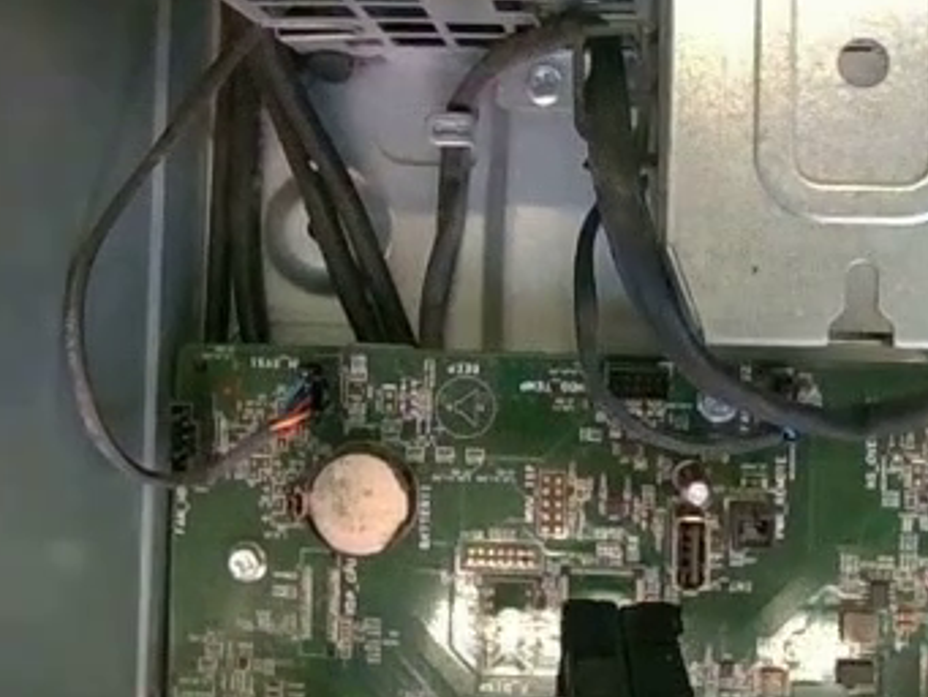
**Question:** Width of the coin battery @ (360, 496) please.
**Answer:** 2.1 centimetres

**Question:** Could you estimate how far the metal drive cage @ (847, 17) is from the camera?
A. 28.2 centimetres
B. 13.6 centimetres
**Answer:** B

